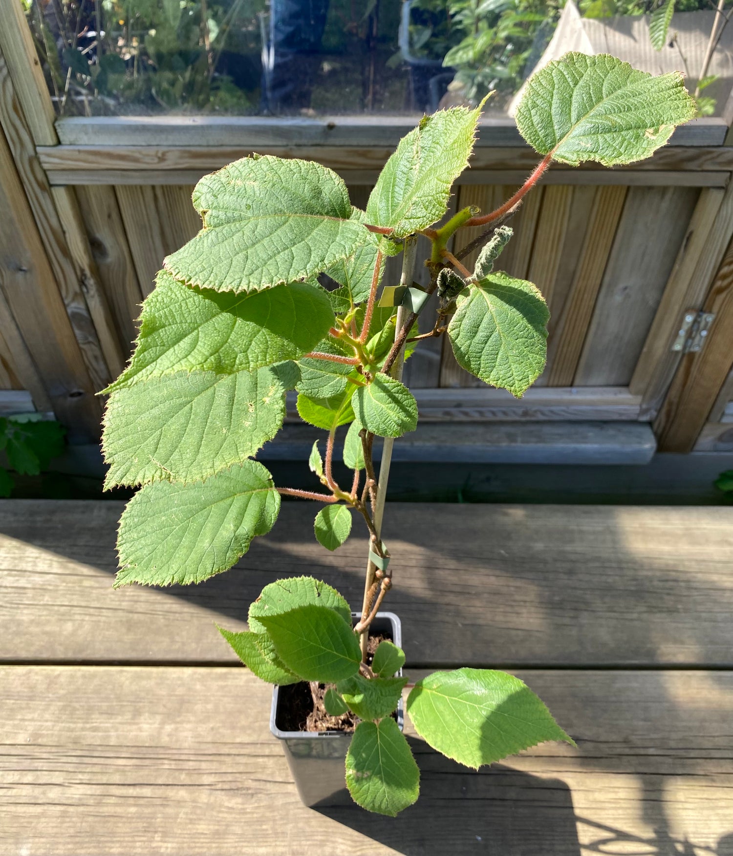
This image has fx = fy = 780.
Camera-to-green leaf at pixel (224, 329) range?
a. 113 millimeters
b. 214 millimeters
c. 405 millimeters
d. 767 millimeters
c.

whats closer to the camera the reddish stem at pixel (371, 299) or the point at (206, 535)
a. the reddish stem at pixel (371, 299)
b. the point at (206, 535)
a.

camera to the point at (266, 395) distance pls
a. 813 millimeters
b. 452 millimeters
b.

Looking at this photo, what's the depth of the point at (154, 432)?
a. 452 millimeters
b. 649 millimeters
a.

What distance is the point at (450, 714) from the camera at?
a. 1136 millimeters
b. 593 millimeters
b.

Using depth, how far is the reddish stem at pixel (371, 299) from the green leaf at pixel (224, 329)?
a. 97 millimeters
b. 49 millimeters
a.

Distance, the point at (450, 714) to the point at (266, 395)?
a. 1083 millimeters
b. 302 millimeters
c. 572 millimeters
b.

